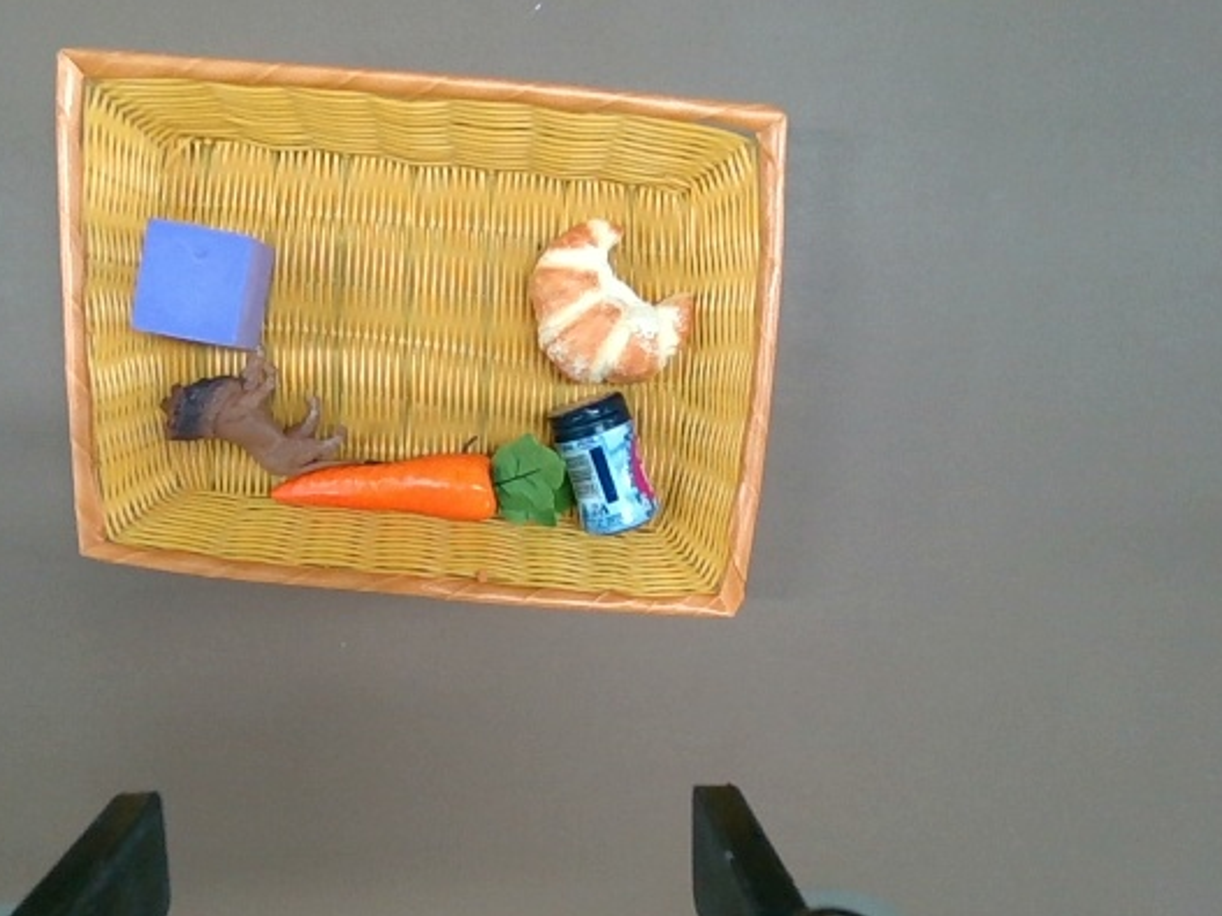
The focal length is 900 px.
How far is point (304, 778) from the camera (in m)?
0.606
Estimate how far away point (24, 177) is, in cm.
54.5
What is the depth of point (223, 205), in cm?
53.9
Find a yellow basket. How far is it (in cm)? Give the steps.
Pixel: (406, 198)
Edge pixels: (65, 308), (772, 362)
Apparent span = sqrt((772 - 65)**2 + (362 - 308)**2) = 709 px
Real span ~ 39.2 cm
Distance from the camera = focal length * real span / apparent span = 900 * 39.2 / 709 = 49.8 cm
